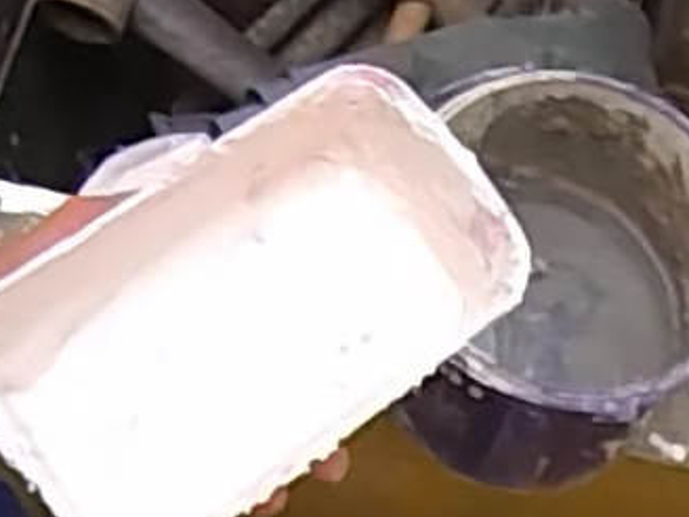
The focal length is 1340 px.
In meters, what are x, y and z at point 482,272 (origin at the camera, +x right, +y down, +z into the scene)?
(0.052, 0.005, 0.518)

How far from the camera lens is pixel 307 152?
543 millimetres

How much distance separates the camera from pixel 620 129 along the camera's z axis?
2.437 feet

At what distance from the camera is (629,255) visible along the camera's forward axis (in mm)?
819

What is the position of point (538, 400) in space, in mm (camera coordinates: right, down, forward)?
(92, 66, 650)

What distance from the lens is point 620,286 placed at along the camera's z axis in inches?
32.24

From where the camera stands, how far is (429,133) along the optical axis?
0.498 m

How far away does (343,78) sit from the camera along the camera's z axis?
19.37 inches

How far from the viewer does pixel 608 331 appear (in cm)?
81.8

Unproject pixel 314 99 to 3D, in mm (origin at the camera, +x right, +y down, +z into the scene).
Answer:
(-11, -58, 488)

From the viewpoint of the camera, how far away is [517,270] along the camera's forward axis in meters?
0.489

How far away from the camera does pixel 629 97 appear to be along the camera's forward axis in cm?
72.4
